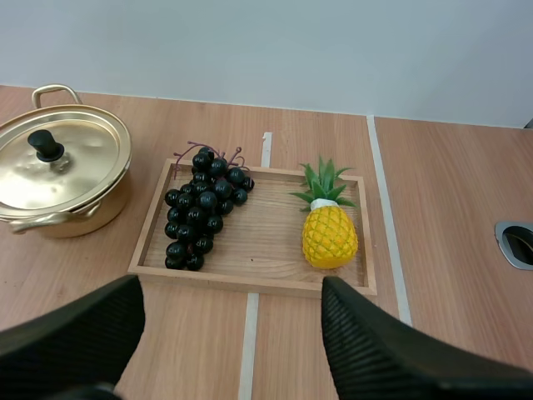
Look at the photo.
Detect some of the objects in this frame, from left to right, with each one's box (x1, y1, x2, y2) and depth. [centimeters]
1. gold metal pot: [0, 85, 132, 238]; 34.5 cm
2. wooden tray: [128, 159, 376, 298]; 37.8 cm
3. black grape bunch: [165, 142, 255, 271]; 37.1 cm
4. yellow toy pineapple: [290, 158, 358, 269]; 32.5 cm

